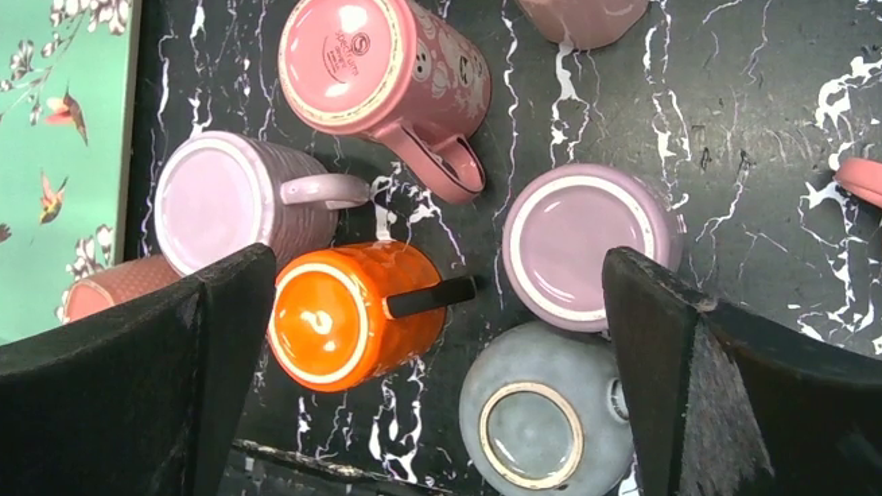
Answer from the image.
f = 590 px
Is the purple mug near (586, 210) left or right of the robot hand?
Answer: right
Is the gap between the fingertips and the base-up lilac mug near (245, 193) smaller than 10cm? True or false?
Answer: false
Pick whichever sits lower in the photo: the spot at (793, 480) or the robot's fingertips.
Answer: the spot at (793, 480)
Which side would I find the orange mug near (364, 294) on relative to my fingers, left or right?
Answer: left
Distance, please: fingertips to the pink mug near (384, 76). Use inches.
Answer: 6.5in
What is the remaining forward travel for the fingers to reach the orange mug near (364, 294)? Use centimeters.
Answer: 8.4cm
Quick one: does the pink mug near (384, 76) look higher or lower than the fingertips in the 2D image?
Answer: higher
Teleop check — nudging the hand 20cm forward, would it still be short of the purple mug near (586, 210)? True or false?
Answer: false
